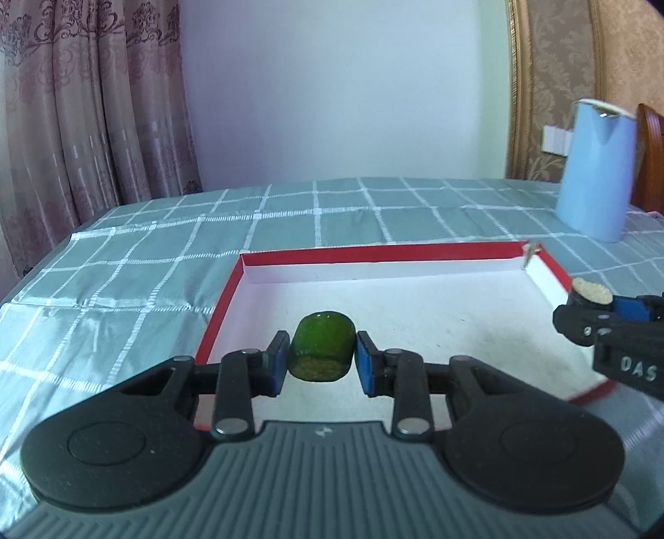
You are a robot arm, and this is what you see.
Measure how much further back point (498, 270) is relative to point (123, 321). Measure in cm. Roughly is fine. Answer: It's 4 centimetres farther away.
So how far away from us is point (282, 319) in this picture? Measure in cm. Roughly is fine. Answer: 26 centimetres from the camera.
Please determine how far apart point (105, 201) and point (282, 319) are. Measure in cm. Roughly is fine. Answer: Around 82 centimetres, point to point.
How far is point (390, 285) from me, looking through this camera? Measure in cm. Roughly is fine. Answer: I'd estimate 30 centimetres.
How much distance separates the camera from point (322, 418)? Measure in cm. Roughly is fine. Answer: The camera is 18 centimetres from point (322, 418).
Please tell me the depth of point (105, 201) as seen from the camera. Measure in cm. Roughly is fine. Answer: Somewhere near 75 centimetres.
